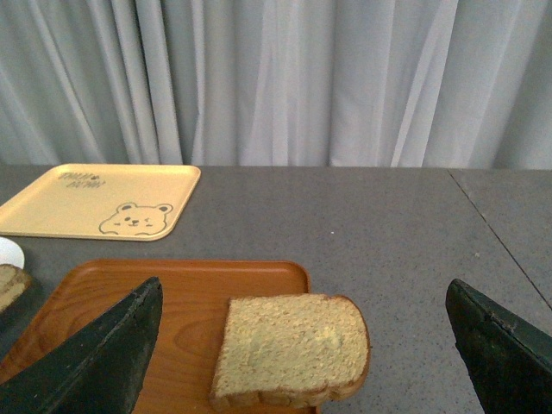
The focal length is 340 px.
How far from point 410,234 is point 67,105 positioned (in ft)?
2.171

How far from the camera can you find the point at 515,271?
0.445 meters

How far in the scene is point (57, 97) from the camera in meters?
0.657

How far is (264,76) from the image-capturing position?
1.910 ft

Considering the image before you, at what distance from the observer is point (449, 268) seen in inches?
17.73

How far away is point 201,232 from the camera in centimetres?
51.9

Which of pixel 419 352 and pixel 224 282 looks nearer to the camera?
pixel 419 352

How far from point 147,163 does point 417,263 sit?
0.546 metres

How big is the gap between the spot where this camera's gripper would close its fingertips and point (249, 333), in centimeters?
26.0

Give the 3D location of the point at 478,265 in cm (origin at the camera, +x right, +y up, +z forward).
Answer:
(27.0, -7.2, 45.6)

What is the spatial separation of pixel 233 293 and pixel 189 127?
388 mm

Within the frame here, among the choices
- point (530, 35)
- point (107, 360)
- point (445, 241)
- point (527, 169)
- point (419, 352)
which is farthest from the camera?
point (527, 169)

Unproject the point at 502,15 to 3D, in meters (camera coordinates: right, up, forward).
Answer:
(0.339, 0.293, 0.510)

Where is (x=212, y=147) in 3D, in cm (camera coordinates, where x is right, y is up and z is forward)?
(-12.9, 13.0, 69.7)

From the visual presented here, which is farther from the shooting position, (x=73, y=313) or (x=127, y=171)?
(x=127, y=171)

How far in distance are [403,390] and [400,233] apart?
24.4 cm

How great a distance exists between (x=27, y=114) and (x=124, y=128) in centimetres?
19.6

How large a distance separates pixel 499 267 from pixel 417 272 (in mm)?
113

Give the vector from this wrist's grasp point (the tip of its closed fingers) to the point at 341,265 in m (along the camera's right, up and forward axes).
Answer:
(0.078, -0.049, 0.357)

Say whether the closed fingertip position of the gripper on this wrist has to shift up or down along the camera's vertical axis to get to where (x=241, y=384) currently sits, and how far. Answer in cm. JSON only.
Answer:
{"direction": "down", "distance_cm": 12.9}

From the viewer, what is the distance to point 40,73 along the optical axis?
0.639 meters

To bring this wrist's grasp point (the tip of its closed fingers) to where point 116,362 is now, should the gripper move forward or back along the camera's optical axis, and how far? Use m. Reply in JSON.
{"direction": "back", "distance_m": 0.025}

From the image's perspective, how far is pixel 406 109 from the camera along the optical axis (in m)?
0.599

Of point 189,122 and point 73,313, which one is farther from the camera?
point 189,122

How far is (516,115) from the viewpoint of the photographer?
0.636 metres

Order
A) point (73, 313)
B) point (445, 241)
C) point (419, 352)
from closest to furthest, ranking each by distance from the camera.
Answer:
1. point (419, 352)
2. point (73, 313)
3. point (445, 241)

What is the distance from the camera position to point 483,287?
42.3 centimetres
